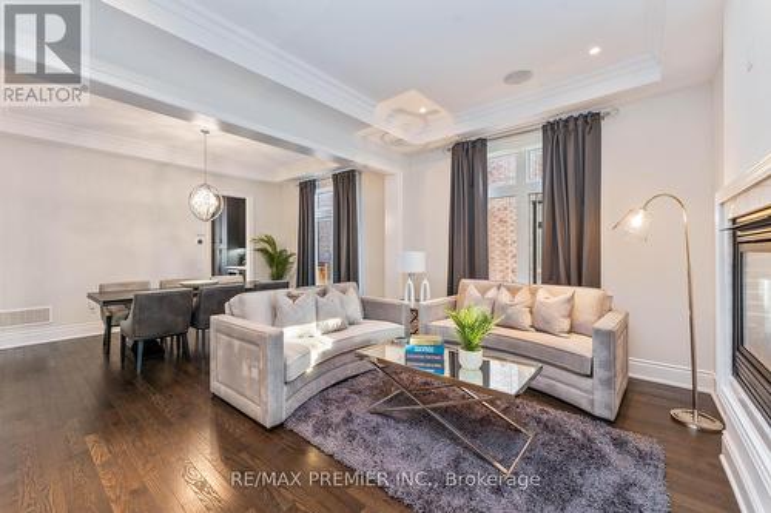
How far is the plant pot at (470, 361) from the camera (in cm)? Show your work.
Endpoints: (458, 359), (483, 359)
Physical size ≈ 16.9 cm
Size in the image = 483 - 458 = 25 px
Focal length ≈ 330 px
Depth = focal length · physical size / size in the image = 330 · 16.9 / 25 = 223.1 cm
